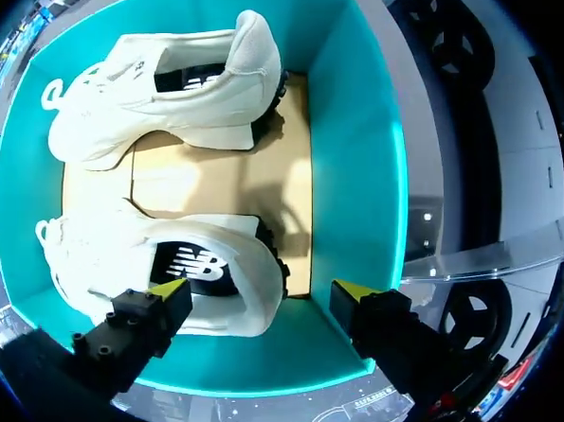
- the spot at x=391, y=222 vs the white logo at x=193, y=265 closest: The spot at x=391, y=222
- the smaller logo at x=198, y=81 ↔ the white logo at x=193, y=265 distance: 0.171 m
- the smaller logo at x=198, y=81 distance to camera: 0.150 m
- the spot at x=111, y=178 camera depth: 0.176 m
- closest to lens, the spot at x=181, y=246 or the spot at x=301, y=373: The spot at x=301, y=373
